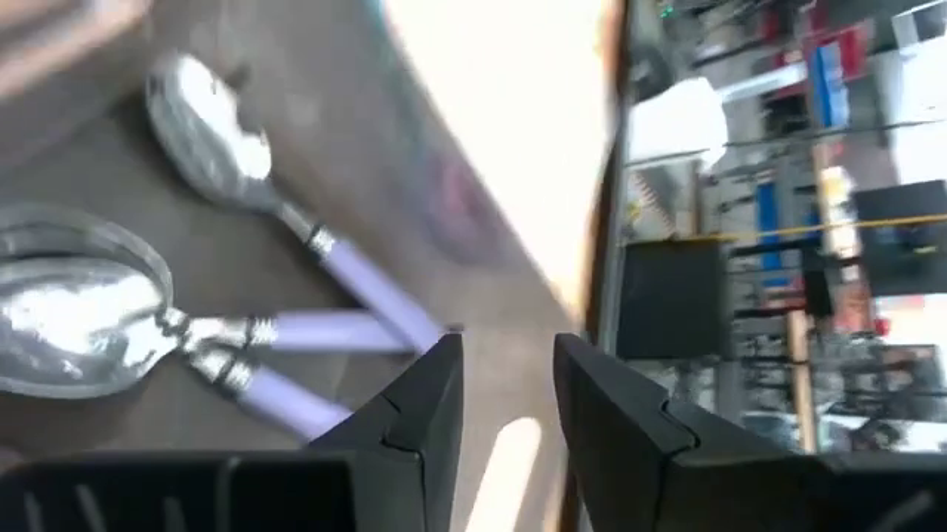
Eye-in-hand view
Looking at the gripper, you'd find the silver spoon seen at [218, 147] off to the left in this shot.
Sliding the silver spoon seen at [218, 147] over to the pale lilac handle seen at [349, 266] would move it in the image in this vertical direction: down.
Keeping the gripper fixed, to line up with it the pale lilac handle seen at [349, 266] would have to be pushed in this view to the right.
